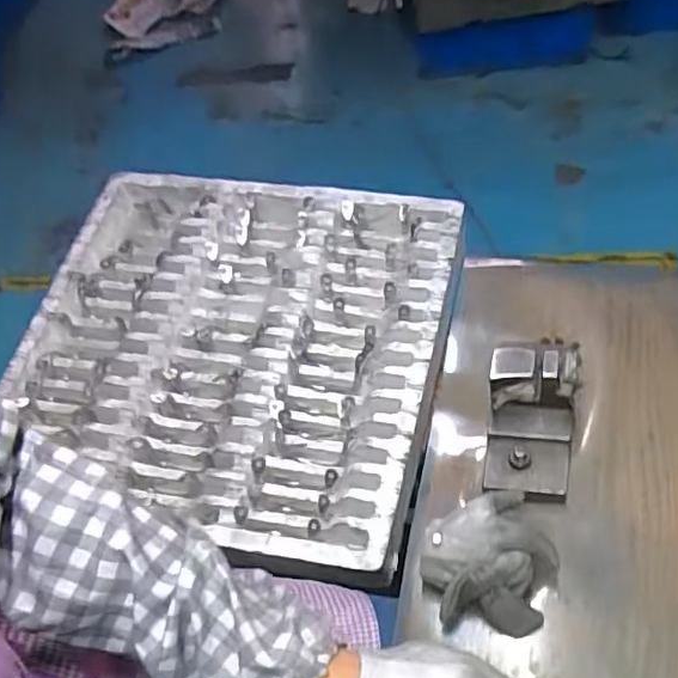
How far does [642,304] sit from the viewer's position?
56.4 centimetres

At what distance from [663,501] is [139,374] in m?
0.66

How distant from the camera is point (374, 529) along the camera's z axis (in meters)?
0.74

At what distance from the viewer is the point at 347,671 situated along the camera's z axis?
0.37 metres

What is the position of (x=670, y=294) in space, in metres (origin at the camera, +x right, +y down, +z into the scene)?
(0.285, -0.034, 0.571)

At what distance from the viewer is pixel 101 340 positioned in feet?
3.27

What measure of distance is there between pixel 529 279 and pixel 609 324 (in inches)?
3.43

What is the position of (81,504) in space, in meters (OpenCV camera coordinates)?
(-0.139, 0.095, 0.386)

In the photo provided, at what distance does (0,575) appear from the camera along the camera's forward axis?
0.36 metres

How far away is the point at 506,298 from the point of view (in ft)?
1.97

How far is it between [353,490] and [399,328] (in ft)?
0.76

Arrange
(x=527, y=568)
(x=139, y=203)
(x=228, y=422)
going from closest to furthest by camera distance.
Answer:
(x=527, y=568)
(x=228, y=422)
(x=139, y=203)

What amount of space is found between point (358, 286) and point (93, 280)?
378mm

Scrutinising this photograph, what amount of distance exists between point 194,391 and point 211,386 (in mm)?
26

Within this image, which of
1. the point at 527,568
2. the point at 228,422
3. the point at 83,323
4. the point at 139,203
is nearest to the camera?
the point at 527,568

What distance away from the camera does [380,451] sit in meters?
0.79

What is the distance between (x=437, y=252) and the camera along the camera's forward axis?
0.96 meters

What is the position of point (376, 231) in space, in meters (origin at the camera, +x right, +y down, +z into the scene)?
(0.060, -0.142, 1.034)

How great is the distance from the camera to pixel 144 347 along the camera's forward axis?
0.94m

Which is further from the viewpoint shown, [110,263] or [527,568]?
[110,263]

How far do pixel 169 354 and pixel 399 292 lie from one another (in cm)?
31.4
